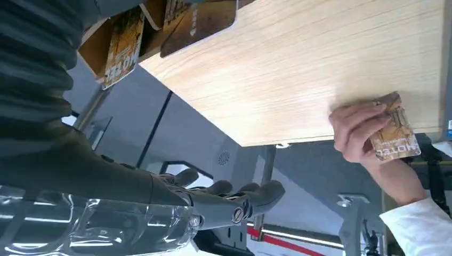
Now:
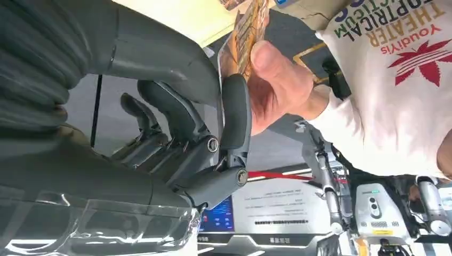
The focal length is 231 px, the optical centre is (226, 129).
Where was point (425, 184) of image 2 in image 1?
out of view
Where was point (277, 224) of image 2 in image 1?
out of view
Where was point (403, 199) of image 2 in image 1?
out of view
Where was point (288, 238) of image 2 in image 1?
out of view
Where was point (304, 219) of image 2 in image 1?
out of view
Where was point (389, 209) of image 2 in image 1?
out of view
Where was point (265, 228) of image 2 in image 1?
out of view
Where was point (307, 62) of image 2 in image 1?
hidden
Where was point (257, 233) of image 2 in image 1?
out of view
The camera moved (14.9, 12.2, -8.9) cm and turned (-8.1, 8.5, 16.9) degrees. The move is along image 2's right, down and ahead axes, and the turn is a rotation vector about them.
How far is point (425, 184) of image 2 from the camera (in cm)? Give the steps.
In image 1: out of view, so can't triangulate
Depth: about 140.9 cm
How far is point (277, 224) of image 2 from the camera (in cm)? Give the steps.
In image 1: out of view, so can't triangulate
Depth: about 700.1 cm
